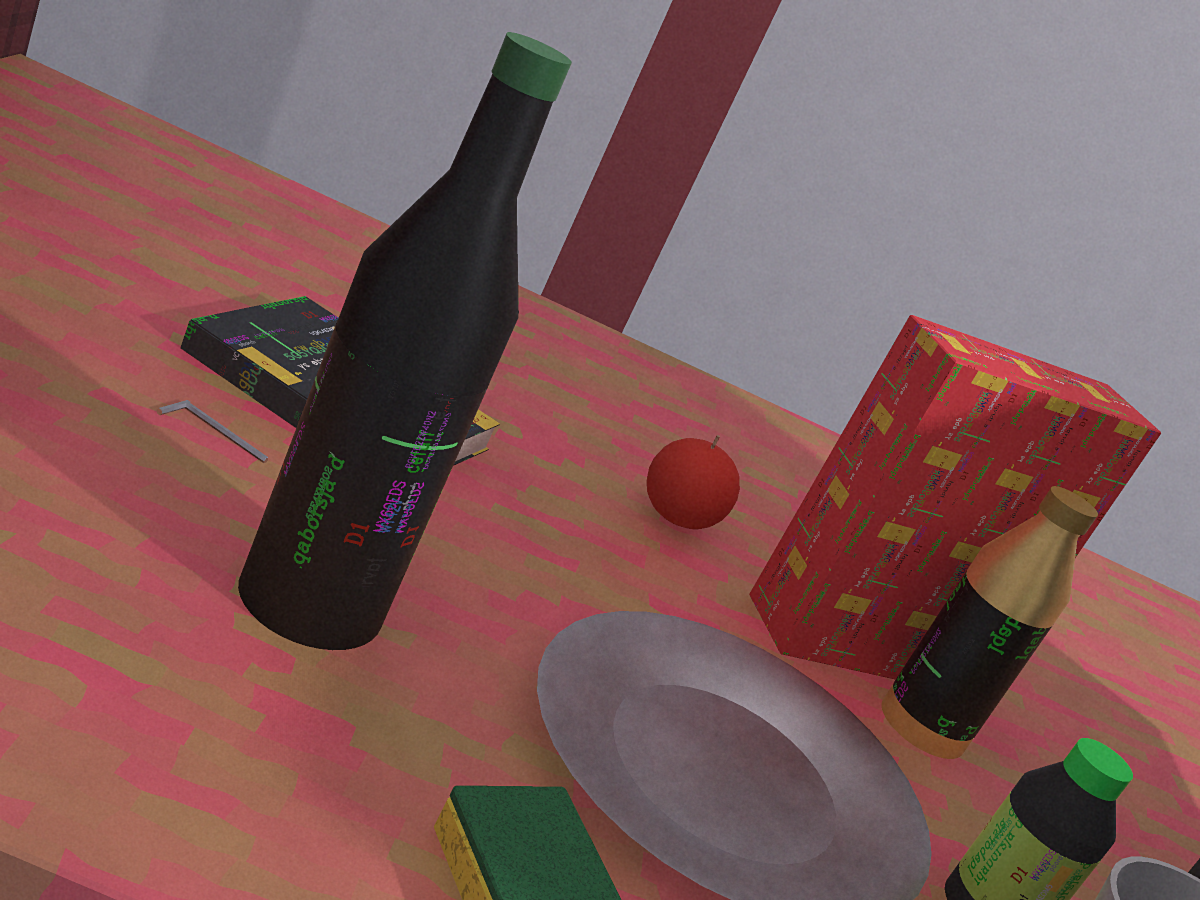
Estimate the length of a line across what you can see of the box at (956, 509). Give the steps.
Actual size ≈ 22.6 cm
Edges: (863, 672), (1042, 361)
Apparent size = sqrt((1042 - 863)^2 + (672 - 361)^2) = 359 px
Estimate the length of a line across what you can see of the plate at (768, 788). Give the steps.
Actual size ≈ 22.4 cm
Edges: (544, 651), (923, 884)
Apparent size = sqrt((923 - 544)^2 + (884 - 651)^2) = 445 px
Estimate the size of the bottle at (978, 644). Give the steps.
Actual size ≈ 18.0 cm
Edges: (912, 744), (1077, 496)
Apparent size = sqrt((1077 - 912)^2 + (744 - 496)^2) = 298 px
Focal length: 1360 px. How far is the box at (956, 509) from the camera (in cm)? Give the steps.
Distance from the camera = focal length * actual size / apparent size = 1360 * 22.6 / 359 = 85.6 cm
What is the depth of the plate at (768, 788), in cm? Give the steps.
Distance from the camera = focal length * actual size / apparent size = 1360 * 22.4 / 445 = 68.5 cm
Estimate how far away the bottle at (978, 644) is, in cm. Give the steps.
Distance from the camera = focal length * actual size / apparent size = 1360 * 18.0 / 298 = 82.1 cm
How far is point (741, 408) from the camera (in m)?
1.21
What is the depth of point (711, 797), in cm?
69.1
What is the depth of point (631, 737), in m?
0.71
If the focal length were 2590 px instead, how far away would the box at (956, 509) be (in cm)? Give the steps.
Distance from the camera = focal length * actual size / apparent size = 2590 * 22.6 / 359 = 163.0 cm
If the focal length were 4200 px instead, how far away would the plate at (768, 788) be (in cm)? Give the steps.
Distance from the camera = focal length * actual size / apparent size = 4200 * 22.4 / 445 = 211.4 cm
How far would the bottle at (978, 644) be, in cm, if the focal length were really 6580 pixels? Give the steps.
Distance from the camera = focal length * actual size / apparent size = 6580 * 18.0 / 298 = 397.4 cm
